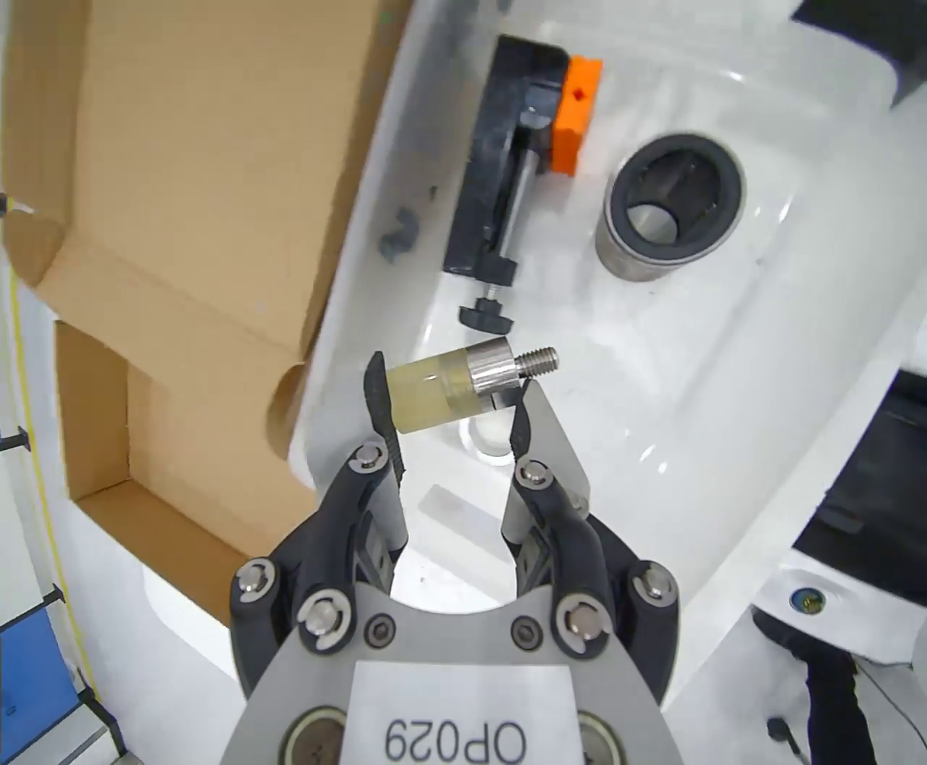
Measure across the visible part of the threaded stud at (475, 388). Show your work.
Real size ≈ 2.6 cm
Edges: (464, 347), (482, 413)
Apparent size = √((482 - 464)² + (413 - 347)²) = 68 px
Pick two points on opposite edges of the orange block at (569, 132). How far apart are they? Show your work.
Real size ≈ 5.4 cm
Edges: (559, 173), (588, 58)
Apparent size = √((588 - 559)² + (173 - 58)²) = 119 px
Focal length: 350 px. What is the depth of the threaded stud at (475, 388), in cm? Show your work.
Distance = focal length · real size / apparent size = 350 · 2.6 / 68 = 13.4 cm
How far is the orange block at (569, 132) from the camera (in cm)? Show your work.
Distance = focal length · real size / apparent size = 350 · 5.4 / 119 = 15.9 cm
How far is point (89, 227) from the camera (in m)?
0.27
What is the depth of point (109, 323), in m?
0.26
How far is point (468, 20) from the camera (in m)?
0.14
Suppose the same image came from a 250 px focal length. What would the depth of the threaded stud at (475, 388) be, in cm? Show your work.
Distance = focal length · real size / apparent size = 250 · 2.6 / 68 = 9.6 cm
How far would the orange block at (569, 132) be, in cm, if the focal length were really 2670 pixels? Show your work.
Distance = focal length · real size / apparent size = 2670 · 5.4 / 119 = 121.2 cm
